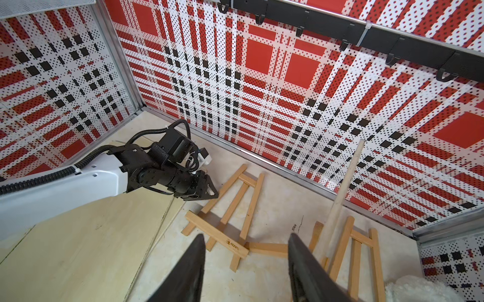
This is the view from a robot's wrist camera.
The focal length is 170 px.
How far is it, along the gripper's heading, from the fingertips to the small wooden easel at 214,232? Close to 9.6 in.
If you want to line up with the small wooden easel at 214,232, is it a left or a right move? My answer: left.
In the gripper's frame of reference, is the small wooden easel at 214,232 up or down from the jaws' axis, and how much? Move 11.6 in down.
